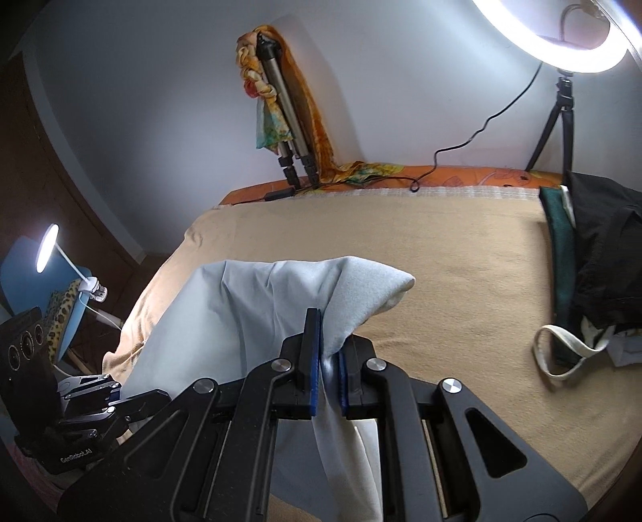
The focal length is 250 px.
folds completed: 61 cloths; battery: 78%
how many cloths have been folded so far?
61 cloths have been folded so far.
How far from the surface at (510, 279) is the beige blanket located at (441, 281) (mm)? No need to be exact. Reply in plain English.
About 89 millimeters.
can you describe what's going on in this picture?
a black two-fingered gripper is holding up a pale grey-blue cloth over a surface covered in beige fabric. behind it there's a bright ring light, a folded tripod with a colourful scarf draped on it, and some dark fabric off to the right. on the left there's a small lit lamp near a blue chair and a black device with several lenses.
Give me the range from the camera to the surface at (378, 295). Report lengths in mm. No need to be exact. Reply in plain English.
The surface at (378, 295) sits about 107 millimeters away.
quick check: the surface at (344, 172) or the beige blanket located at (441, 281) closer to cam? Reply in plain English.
Should be the beige blanket located at (441, 281).
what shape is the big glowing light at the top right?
a ring
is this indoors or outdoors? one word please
indoors
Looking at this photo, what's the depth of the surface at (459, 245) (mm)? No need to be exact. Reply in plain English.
Around 281 millimeters.
